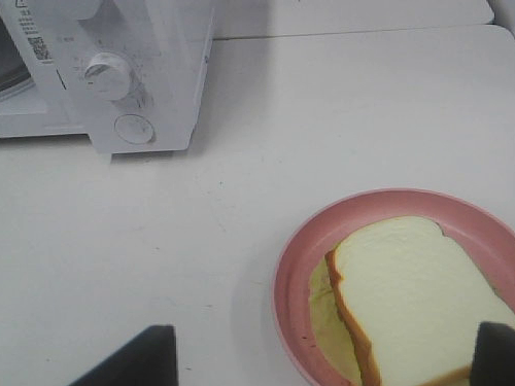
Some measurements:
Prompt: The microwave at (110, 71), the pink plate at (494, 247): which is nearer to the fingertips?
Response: pink plate

